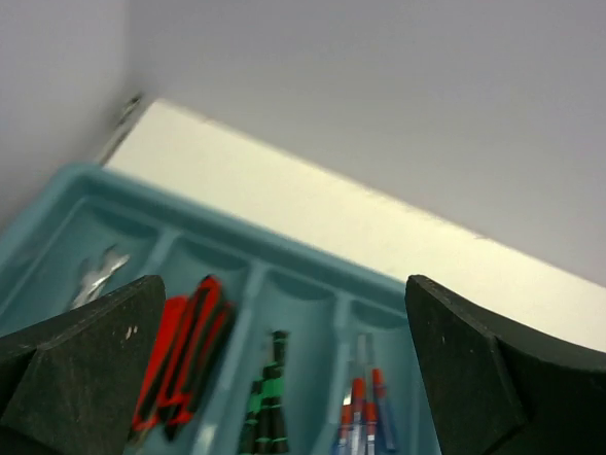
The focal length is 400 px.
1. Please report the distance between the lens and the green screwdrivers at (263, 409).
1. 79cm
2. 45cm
2.
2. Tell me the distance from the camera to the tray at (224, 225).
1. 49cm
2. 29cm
1.
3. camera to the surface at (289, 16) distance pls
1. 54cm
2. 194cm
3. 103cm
1.
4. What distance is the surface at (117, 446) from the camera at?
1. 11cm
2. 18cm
1.
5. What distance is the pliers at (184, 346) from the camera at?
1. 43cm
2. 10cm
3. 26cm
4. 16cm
1.
